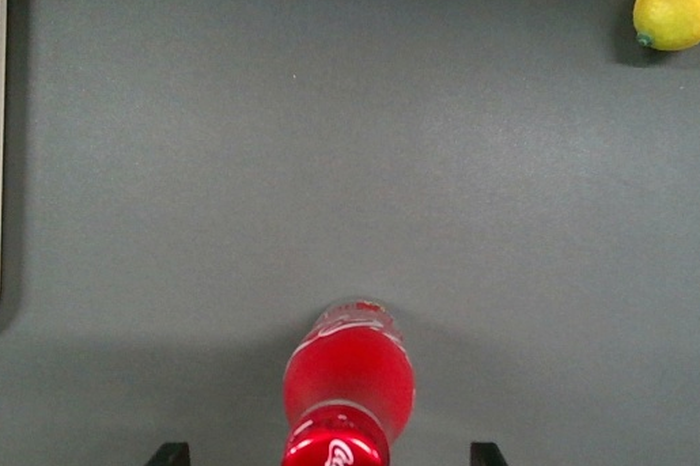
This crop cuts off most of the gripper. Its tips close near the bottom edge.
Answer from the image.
how far do the fingers have to go forward to get to the bottle at [348, 377]
Measure in mm. Roughly is fine.
16
Lining up with the bottle at [348, 377] — what's the left/right and up/down move for the gripper, in mm? Roughly is fine.
right: 7 / up: 19
